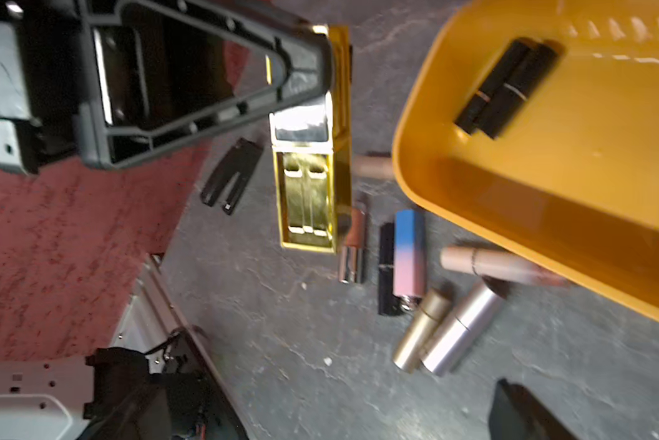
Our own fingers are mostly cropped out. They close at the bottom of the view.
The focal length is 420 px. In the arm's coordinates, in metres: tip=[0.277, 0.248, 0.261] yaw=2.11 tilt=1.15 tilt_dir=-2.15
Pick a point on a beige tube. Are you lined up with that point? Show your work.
Beige tube: pixel (483, 262)
Going straight down, the gripper lands at: (616, 418)
Error right in the image ~ -0.054 m
Error up in the image ~ 0.095 m
Image right, in the arm's axes = (cos(yaw), sin(yaw)) = (cos(2.11), sin(2.11)) = (-0.513, 0.858)
Image up, in the arm's axes = (-sin(yaw), cos(yaw)) = (-0.858, -0.513)
Move = error right * image right + error up * image up = -0.054 * (-0.513, 0.858) + 0.095 * (-0.858, -0.513) = (-0.054, -0.095) m
New position = tip + move = (0.277, 0.248) + (-0.054, -0.095) = (0.223, 0.153) m
Distance to move = sqrt((-0.054)**2 + (-0.095)**2) = 0.109 m
Lined up (within 0.02 m)? 0.109 >= 0.02, so no
